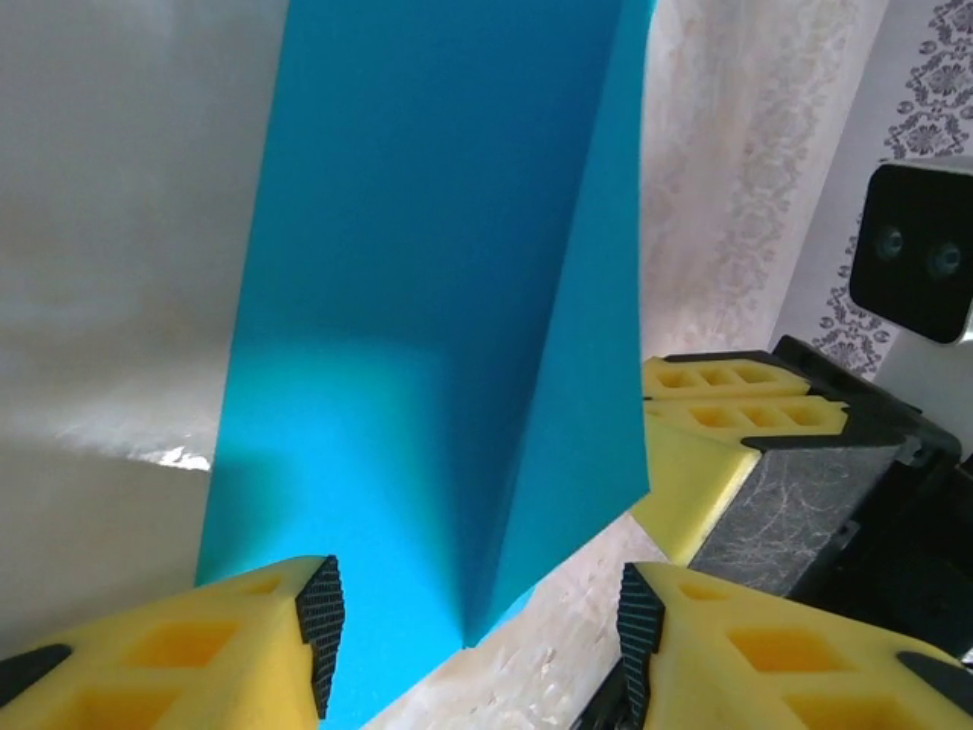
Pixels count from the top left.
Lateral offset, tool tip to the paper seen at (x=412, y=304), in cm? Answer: 1.3 cm left or so.
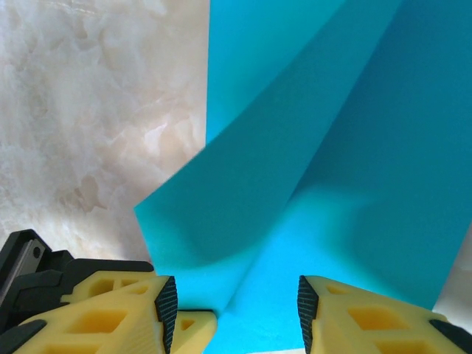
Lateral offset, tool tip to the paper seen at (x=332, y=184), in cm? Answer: 3.3 cm right or so.
